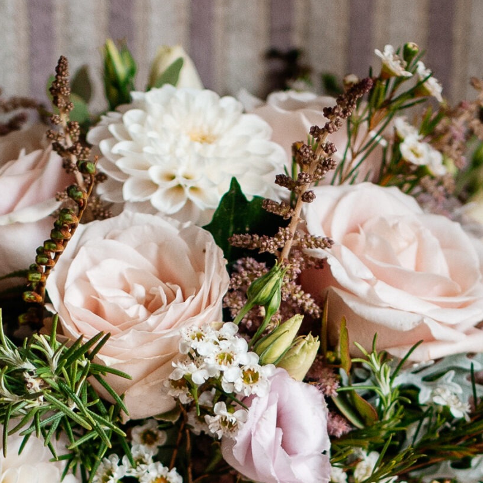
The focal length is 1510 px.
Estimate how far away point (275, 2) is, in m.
0.821
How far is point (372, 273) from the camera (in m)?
0.602
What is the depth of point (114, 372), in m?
0.576
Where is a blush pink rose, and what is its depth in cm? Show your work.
Location: (139, 296)
Edge pixels: (138, 419), (139, 214)
Apparent span = √((139 - 138)² + (419 - 214)²) = 205 px
Real span ≈ 8.0 cm
Depth = focal length × real span / apparent span = 1510 × 8.0 / 205 = 58.9 cm
